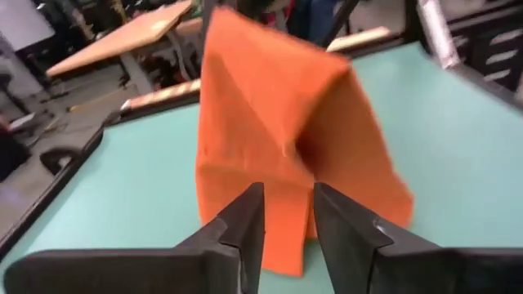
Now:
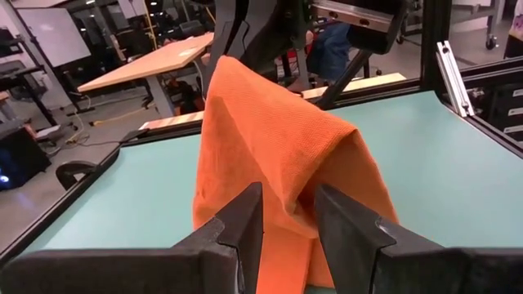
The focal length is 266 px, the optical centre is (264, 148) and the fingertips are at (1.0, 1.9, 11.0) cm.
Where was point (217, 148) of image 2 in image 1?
[217, 104]
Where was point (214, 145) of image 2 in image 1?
[214, 102]
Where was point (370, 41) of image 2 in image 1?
out of view
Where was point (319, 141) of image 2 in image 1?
[314, 83]
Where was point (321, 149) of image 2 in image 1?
[317, 90]
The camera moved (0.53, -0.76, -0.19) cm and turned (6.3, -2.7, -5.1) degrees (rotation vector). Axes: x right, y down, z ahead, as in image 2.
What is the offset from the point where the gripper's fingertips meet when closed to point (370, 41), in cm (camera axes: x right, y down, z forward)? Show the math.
In image 1: out of view, so can't triangulate
Estimated depth ~ 17.5 cm
Right of the camera ~ 7.1 cm
Down from the camera ~ -7.2 cm
Offset = (right, down, depth) - fingertips = (7.1, -7.2, 17.5) - (1.0, 1.9, 11.0) = (6.1, -9.1, 6.5) cm
Between the fingers? no
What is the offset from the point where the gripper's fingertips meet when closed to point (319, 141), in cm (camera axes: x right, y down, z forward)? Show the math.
In image 1: (314, 83)
Lens distortion: small
Corrected for the turn = (314, 83) rotated by (-6.3, 2.7, 5.1) degrees = (330, 118)
Shift in y = 118 - 141 = -23 px
Pixels from centre = 118 - 148 = -30 px
Depth = (focal length * move down - pixels from centre * move ahead) / shift = (266 * (-0.76) - (-30) * (-0.19)) / (-23) = (-202.16 - 5.7) / (-23) = -207.86 / (-23) = 9.0 cm
Right of the camera = (x - centre x) * depth / focal length = (319 - 264) * 9.0 / 266 = 1.9 cm
Down from the camera = (y - centre y) * depth / focal length = (141 - 148) * 9.0 / 266 = -0.2 cm
Offset = (right, down, depth) - fingertips = (1.9, -0.2, 9.0) - (1.0, 1.9, 11.0) = (0.9, -2.1, -2.0) cm
Between the fingers? no
